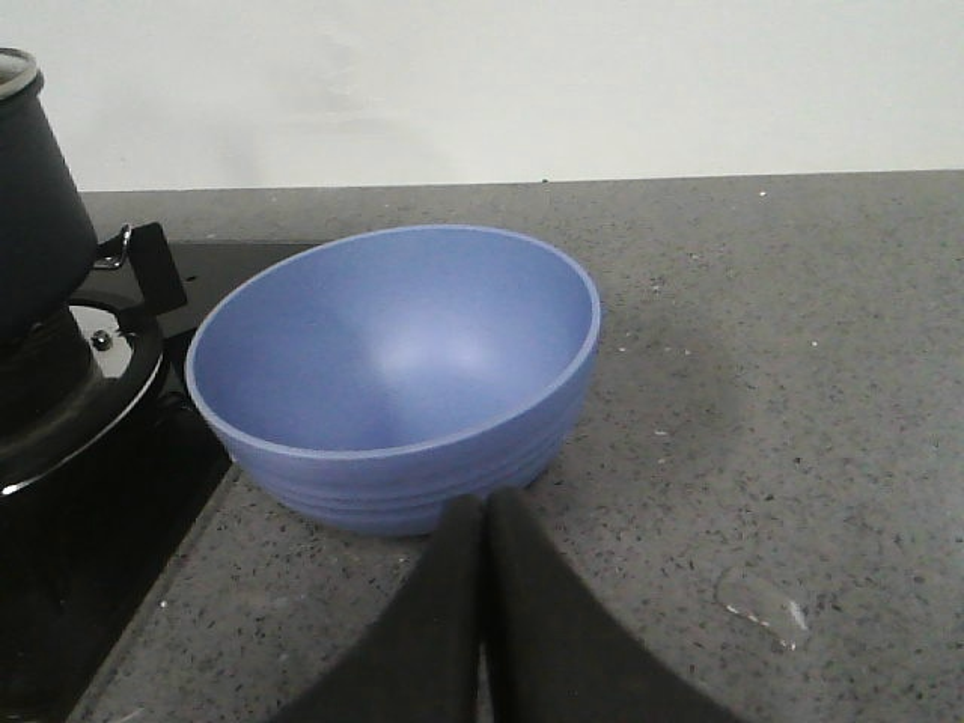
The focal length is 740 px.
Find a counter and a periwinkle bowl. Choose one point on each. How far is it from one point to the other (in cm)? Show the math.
Counter: pixel (844, 392), depth ≈ 31.8 cm
Periwinkle bowl: pixel (395, 369), depth ≈ 32.8 cm
Difference in the image plane ≈ 19.4 cm
Depth difference = 32.8 − 31.8 = 1.0 cm
Straight-line distance = √(difference in the image plane² + depth difference²) = √(19.4² + 1.0²) = 19.4 cm
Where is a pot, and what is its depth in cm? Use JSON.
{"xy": [33, 198], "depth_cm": 29.7}
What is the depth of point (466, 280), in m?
0.32
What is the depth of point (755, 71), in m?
0.49
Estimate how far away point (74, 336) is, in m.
0.35
